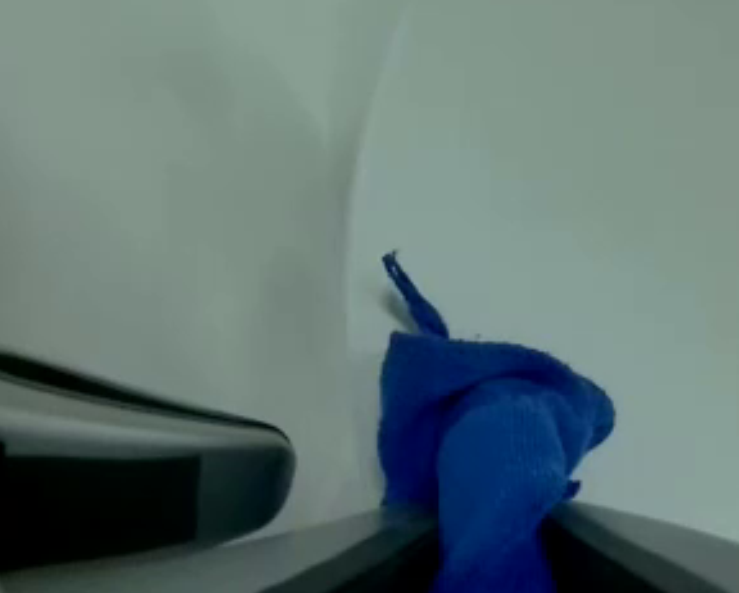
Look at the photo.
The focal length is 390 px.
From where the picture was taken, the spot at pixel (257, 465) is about 9.1 centimetres away.
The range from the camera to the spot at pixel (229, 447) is 8.2 centimetres.
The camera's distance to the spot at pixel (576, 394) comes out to 10.4 centimetres.
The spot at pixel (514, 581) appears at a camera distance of 7.3 centimetres.
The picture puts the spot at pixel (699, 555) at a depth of 4.6 centimetres.
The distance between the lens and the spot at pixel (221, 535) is 8.2 centimetres.
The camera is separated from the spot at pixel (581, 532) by 6.7 centimetres.
